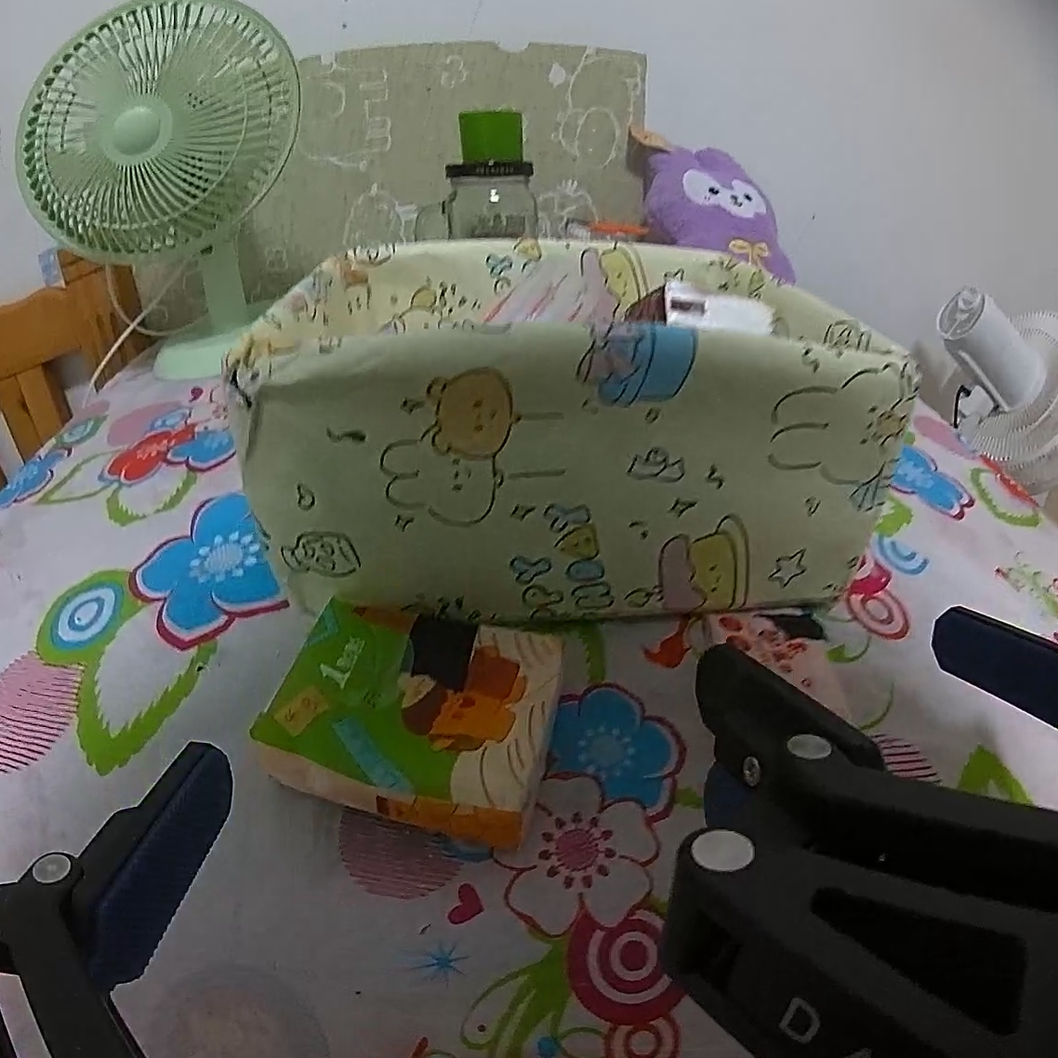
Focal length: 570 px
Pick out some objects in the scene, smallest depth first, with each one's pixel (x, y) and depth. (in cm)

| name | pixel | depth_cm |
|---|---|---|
| glass jar | [487, 200] | 37.5 |
| purple plush toy | [705, 198] | 40.6 |

